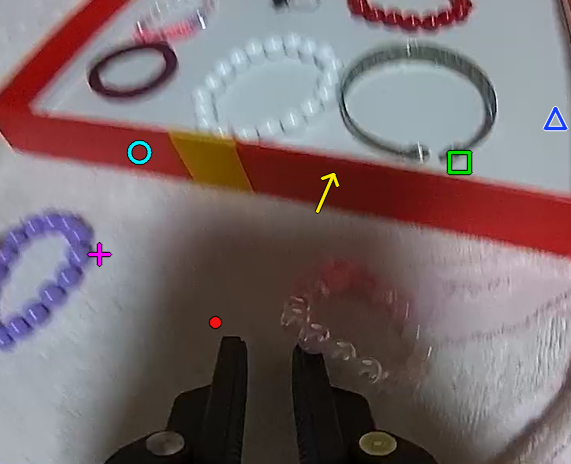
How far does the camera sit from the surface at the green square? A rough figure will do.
164 millimeters
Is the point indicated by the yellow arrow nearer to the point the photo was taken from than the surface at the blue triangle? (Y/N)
Y
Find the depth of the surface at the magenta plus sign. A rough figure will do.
171 millimeters
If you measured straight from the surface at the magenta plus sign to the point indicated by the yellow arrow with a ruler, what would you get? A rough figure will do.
92 millimeters
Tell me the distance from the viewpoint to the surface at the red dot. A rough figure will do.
149 millimeters
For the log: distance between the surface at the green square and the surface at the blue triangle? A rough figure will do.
53 millimeters
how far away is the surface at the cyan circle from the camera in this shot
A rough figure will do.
175 millimeters
